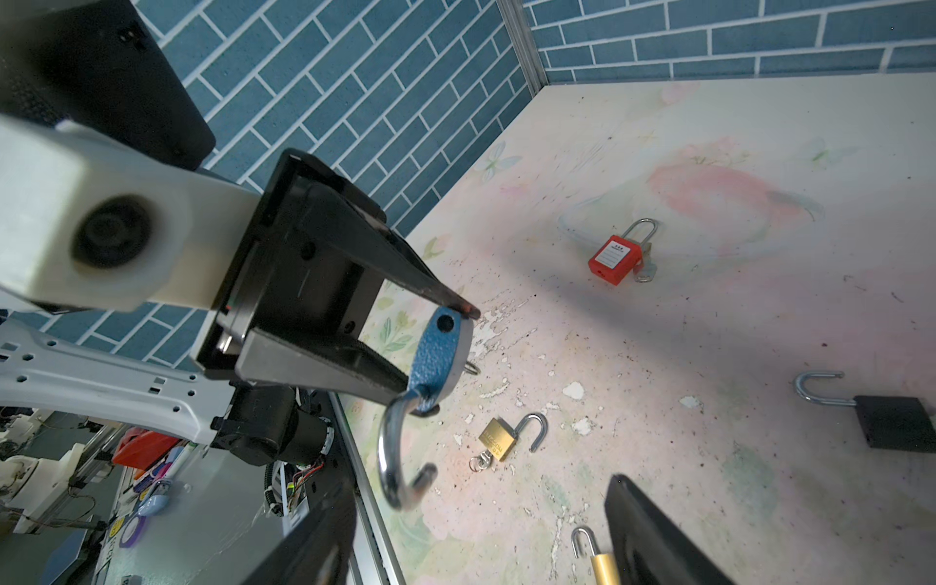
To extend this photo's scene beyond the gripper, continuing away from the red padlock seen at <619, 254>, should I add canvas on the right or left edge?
left
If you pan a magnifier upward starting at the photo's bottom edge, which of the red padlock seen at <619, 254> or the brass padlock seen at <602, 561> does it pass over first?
the brass padlock
